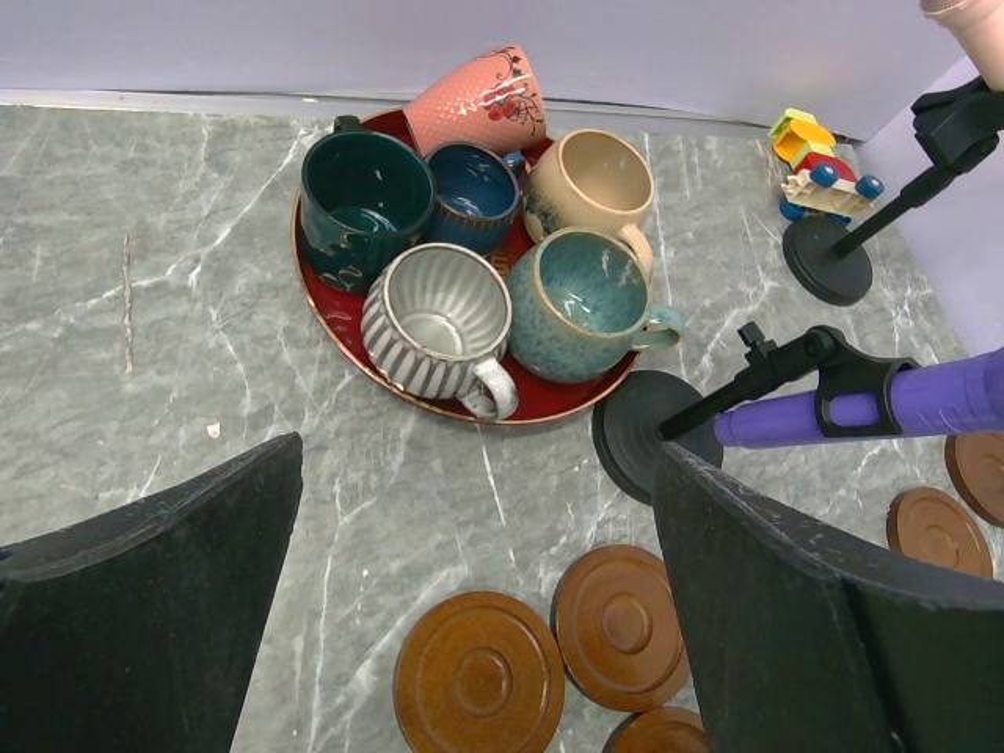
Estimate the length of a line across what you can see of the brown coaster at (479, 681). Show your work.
Physical size ≈ 10.7 cm
Opposite edges: (396, 672), (562, 672)
Apparent size = 562 - 396 = 166 px
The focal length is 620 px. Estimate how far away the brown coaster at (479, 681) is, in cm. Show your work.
Distance = focal length * physical size / apparent size = 620 * 10.7 / 166 = 40.0 cm
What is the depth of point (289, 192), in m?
0.488
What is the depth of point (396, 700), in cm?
36.2
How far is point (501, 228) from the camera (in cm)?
46.7
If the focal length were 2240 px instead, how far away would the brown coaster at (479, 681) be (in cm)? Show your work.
Distance = focal length * physical size / apparent size = 2240 * 10.7 / 166 = 144.4 cm
